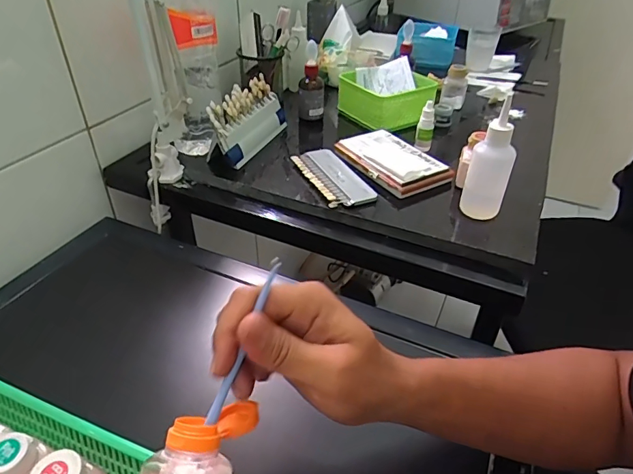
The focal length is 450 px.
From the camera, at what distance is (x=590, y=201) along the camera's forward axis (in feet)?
6.705

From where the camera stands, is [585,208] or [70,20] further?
[585,208]

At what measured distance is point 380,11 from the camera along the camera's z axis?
4.257 ft

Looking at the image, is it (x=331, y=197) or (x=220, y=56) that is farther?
(x=220, y=56)

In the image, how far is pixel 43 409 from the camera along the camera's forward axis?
1.172 feet

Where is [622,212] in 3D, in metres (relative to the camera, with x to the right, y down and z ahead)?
(0.780, -0.063, 1.143)

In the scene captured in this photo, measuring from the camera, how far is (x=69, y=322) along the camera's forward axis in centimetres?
54.0

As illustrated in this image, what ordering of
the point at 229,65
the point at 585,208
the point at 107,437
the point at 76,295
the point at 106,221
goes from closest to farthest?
the point at 107,437
the point at 76,295
the point at 106,221
the point at 229,65
the point at 585,208

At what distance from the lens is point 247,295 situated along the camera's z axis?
273 mm

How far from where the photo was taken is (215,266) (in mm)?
576

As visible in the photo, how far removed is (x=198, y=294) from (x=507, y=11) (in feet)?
3.945

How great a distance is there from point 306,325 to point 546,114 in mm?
1017

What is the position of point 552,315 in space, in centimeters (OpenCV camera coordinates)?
(50.2, 16.7, 95.2)

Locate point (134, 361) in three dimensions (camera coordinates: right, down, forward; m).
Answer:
(-0.222, 0.152, 0.548)

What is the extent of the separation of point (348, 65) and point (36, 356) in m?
0.739

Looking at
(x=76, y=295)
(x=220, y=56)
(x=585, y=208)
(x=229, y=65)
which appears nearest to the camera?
(x=76, y=295)

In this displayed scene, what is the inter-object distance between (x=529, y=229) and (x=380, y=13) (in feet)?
3.327

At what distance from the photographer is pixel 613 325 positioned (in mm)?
934

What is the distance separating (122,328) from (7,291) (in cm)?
13.8

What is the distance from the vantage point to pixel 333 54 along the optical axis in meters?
0.919

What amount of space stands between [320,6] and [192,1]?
1.640ft

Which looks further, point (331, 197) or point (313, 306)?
point (331, 197)

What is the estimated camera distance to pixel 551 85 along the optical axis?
974mm
